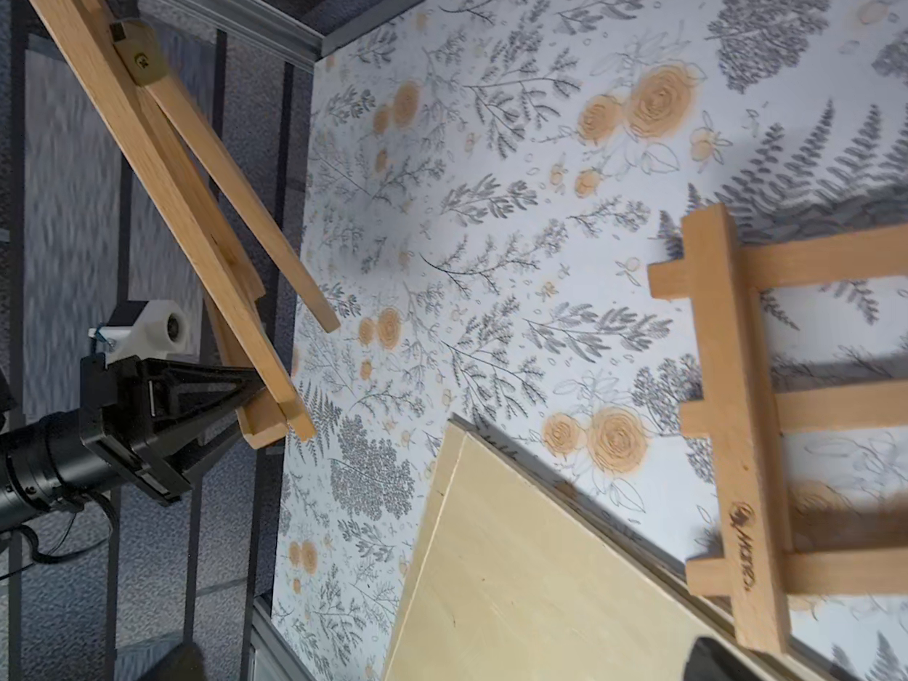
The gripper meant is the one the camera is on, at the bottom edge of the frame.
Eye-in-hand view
Looking at the image, is the wooden easel at (x=722, y=274) situated on the gripper's left or right?
right
What is the depth gap between the gripper fingertips and the wooden easel at (x=722, y=274), along the approach direction only? Use millimeters. Leave out the unit.
166
I'm the arm. In my wrist camera, how far is the wooden easel at (x=722, y=274) above or below where I'm pointing? Use millimeters.
30 up
